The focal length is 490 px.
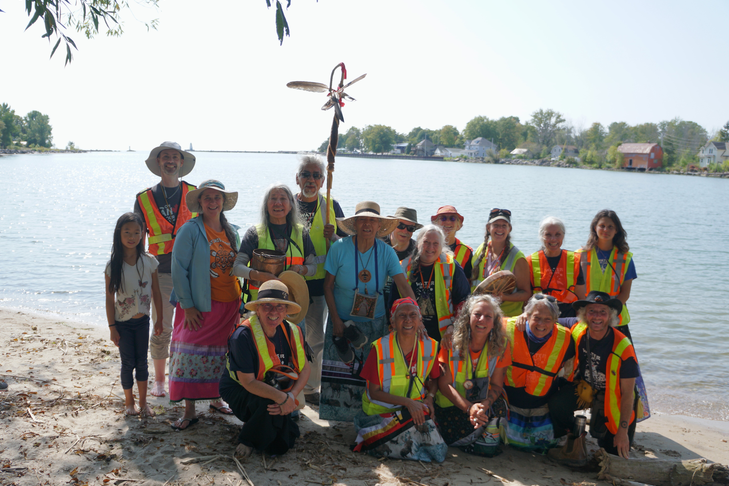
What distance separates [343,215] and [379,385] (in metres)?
1.63

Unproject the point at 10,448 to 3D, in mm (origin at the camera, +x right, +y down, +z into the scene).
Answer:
(-2446, 1424, 3419)

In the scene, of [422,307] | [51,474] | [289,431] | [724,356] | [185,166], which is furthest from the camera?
[724,356]

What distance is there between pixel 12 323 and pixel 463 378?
21.5 ft

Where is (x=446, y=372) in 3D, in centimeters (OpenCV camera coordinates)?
(68, 108, 410)

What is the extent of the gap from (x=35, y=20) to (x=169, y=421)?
3.10m

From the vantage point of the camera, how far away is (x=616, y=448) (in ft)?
13.0

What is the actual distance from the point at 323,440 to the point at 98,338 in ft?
14.4

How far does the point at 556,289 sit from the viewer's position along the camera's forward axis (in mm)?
4784

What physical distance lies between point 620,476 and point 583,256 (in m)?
2.00

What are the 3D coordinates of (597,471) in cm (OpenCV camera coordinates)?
(185, 181, 390)

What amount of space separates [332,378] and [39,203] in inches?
1108

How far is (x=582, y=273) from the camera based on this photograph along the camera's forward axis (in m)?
4.80

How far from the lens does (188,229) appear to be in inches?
158

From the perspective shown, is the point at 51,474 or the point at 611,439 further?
the point at 611,439

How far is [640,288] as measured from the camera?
13.3 m

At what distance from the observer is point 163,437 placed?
148 inches

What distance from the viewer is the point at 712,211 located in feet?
108

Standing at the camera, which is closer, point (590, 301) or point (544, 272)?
point (590, 301)

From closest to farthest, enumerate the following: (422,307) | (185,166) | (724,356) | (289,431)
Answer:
(289,431) → (422,307) → (185,166) → (724,356)

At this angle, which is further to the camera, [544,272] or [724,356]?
[724,356]

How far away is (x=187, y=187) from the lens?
4990 mm

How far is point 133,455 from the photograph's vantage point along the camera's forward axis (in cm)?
346
